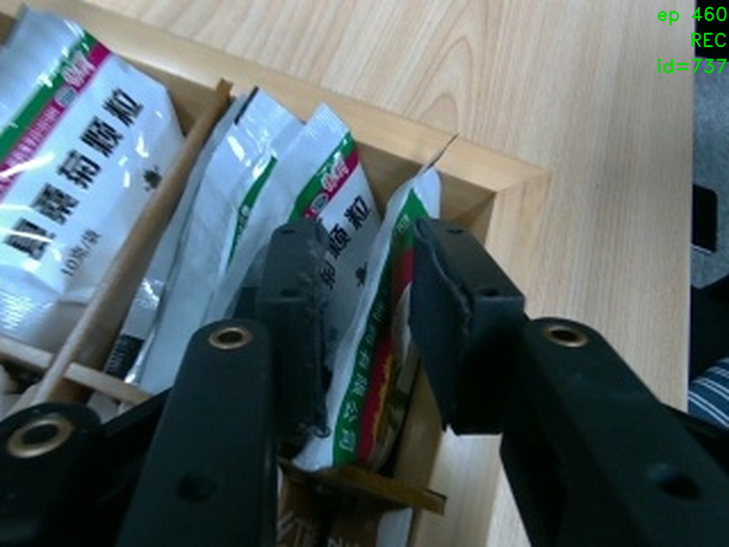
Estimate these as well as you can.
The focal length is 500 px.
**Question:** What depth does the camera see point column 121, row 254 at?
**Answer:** That's 3.7 inches.

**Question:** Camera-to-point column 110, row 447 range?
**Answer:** About 2.4 inches from the camera.

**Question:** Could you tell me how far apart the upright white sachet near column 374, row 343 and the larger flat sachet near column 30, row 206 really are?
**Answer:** Roughly 3.0 inches in a straight line.

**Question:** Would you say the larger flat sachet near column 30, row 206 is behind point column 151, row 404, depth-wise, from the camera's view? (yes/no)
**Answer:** yes

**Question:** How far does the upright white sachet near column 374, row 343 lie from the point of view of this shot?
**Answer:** It's about 3.6 inches away.

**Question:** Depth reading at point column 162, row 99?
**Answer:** 4.5 inches or so.

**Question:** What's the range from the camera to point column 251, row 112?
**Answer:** Maybe 4.2 inches.

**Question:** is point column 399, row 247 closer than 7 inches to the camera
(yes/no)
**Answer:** yes

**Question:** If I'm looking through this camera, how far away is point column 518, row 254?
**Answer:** Somewhere near 4.4 inches.

